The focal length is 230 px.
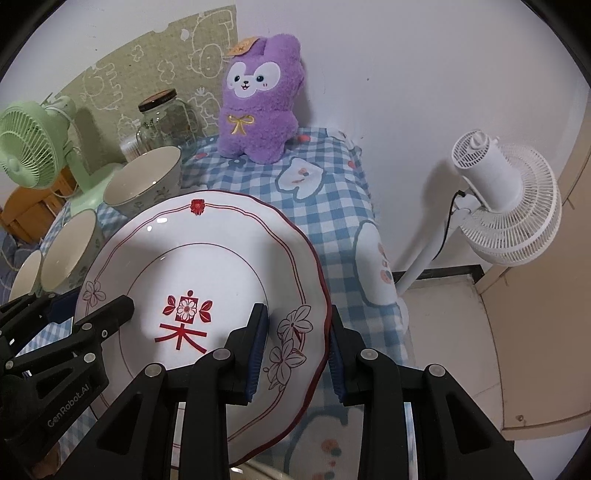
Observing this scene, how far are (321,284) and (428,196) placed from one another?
607mm

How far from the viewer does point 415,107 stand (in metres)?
0.349

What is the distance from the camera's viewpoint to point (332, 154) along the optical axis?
1.107ft

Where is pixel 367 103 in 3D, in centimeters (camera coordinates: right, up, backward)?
(14.4, 29.4, -35.6)

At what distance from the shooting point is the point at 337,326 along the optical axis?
0.311 feet

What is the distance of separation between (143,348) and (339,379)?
0.132 meters

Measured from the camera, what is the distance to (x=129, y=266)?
0.463 ft

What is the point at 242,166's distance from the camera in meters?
0.330

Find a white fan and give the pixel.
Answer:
(506,199)

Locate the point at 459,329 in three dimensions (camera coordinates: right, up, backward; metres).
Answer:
(0.785, -0.360, -0.822)

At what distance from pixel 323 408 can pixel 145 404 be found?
5.74 inches

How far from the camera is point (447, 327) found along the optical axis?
83.9 cm

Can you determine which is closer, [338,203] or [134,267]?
[134,267]

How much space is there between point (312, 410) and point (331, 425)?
2.1 centimetres

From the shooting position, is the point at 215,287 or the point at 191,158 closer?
the point at 215,287

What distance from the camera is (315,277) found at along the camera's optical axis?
0.112 m

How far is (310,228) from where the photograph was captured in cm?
25.4

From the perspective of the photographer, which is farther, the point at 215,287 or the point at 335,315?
the point at 215,287
